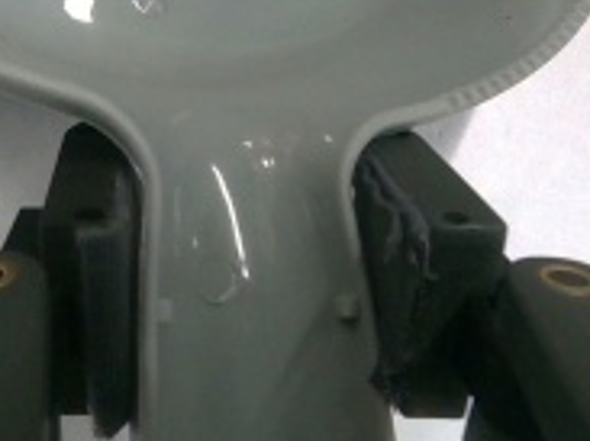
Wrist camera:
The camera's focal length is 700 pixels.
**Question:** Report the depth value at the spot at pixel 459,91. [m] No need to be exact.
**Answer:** 0.11 m.

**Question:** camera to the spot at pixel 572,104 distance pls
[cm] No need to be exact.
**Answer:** 17 cm.

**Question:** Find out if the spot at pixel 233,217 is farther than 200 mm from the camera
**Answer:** No.

